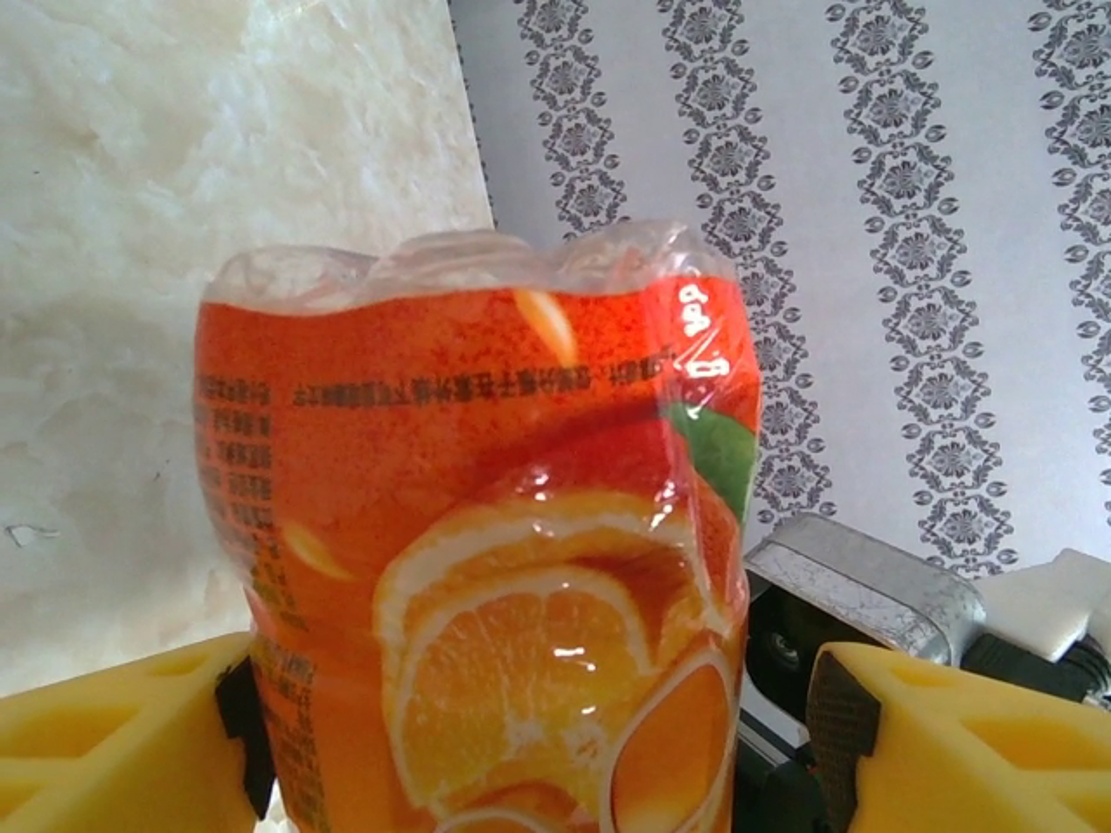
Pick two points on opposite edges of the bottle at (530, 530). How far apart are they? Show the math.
True span ≈ 5.7 cm
Edge pixels: (219, 530), (736, 530)
Apparent span = 736 − 219 = 517 px
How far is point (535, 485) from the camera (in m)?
0.07
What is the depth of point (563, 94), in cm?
65.6
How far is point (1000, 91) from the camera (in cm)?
53.0
